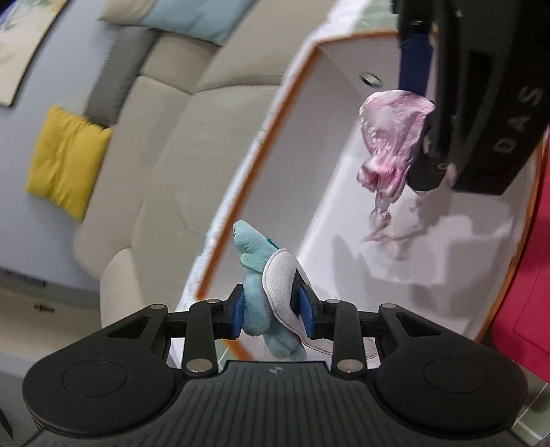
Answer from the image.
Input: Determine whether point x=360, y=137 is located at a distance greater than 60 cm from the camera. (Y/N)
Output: N
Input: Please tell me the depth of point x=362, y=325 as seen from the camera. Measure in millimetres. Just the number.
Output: 88
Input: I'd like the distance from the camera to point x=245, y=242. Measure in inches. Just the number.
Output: 6.5
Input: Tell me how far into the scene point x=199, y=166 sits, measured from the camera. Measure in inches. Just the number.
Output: 22.8
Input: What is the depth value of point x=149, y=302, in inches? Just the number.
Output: 25.6
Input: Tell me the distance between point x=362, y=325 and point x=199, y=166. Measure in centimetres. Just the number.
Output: 56.6
